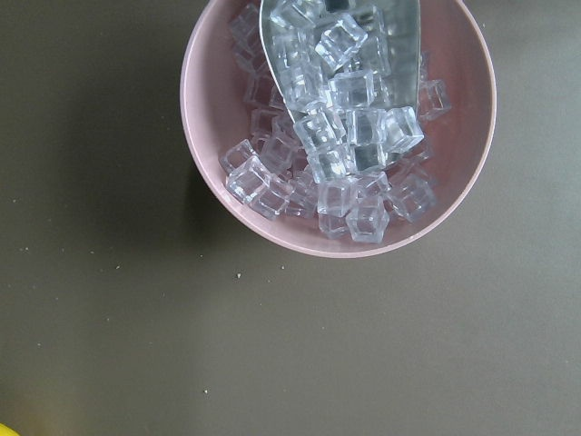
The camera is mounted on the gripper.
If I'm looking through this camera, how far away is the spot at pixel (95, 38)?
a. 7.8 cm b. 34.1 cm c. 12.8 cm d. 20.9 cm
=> b
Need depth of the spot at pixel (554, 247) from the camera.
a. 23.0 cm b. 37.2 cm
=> b
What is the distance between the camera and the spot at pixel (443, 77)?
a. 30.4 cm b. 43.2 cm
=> a
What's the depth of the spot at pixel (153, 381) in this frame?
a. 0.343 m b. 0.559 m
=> a
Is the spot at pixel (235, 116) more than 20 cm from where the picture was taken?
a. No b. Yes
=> b
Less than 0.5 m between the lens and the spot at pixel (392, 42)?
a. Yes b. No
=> a
